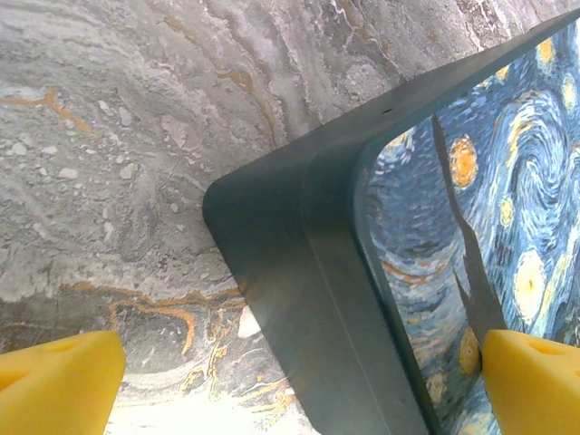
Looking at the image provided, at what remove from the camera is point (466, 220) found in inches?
3.40

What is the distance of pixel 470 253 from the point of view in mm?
88

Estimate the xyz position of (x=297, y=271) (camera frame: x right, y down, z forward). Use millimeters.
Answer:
(1, 13, 88)

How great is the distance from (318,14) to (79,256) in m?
0.14

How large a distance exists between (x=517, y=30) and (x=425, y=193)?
0.30 metres

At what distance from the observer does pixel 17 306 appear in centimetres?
9.4

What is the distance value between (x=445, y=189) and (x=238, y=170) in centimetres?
6.9

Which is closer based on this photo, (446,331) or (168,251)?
(446,331)

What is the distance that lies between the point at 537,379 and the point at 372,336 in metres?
0.03

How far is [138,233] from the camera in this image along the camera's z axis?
0.11m

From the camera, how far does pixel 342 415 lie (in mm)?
116

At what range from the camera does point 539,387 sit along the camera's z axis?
71mm

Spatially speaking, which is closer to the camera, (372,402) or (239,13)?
(372,402)

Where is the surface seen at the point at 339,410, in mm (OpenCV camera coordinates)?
(15, 63, 115)

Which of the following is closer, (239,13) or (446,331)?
(446,331)

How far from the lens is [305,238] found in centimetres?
7.7

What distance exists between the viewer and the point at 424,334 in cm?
7.6

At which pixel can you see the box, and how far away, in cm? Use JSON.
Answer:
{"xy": [299, 273], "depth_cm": 8.8}
